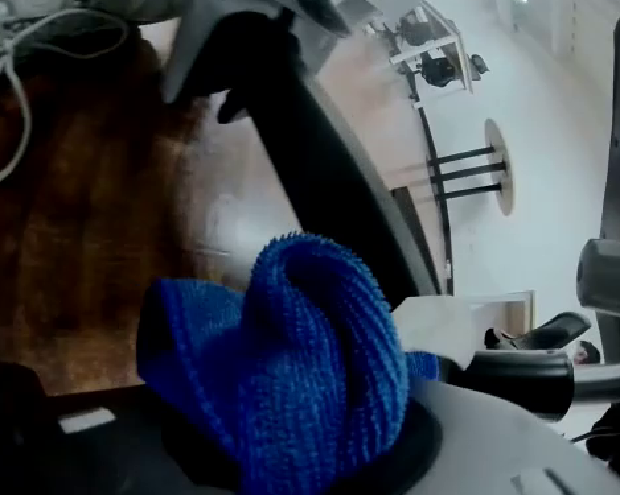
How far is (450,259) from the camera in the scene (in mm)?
2013

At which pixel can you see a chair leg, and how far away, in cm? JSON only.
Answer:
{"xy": [321, 151], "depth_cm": 9.1}

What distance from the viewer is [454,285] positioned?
1.960m

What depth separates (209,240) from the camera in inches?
6.61

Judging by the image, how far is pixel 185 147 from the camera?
15.6cm

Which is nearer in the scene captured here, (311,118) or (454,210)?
(311,118)

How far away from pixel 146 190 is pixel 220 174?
7.1 cm

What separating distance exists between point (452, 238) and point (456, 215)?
26.0cm

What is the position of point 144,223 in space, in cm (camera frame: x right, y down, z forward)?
(-12.7, -2.0, 12.8)

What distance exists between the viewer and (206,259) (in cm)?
16.4

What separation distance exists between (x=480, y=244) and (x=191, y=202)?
2563 mm

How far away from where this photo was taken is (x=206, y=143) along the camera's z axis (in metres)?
0.172

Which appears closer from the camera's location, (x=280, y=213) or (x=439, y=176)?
(x=280, y=213)

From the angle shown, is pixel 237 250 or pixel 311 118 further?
pixel 237 250

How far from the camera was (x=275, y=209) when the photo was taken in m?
0.231

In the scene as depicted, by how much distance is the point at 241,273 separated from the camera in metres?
0.188

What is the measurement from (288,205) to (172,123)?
155 millimetres

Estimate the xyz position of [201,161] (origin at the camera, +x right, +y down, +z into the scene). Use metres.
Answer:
(-0.101, -0.082, 0.167)

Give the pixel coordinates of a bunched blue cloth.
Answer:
(296, 351)
